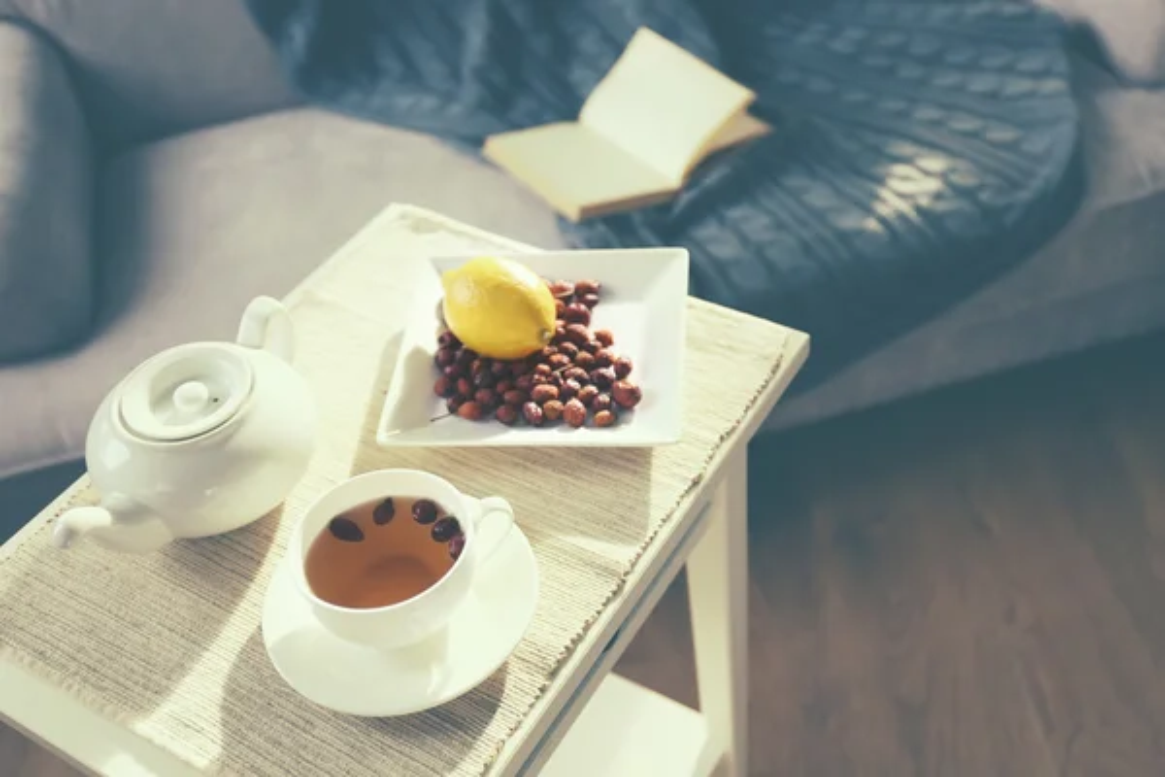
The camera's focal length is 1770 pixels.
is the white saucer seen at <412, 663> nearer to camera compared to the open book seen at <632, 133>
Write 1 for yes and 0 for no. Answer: 1
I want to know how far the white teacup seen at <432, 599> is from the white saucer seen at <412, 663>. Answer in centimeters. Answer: 5.7 centimeters
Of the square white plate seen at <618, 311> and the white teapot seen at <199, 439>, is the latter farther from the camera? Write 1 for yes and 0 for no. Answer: 0
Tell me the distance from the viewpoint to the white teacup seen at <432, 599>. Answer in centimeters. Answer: 86.2 centimeters
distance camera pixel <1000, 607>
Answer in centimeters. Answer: 147.6 centimeters
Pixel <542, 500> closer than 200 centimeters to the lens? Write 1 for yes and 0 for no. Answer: 1
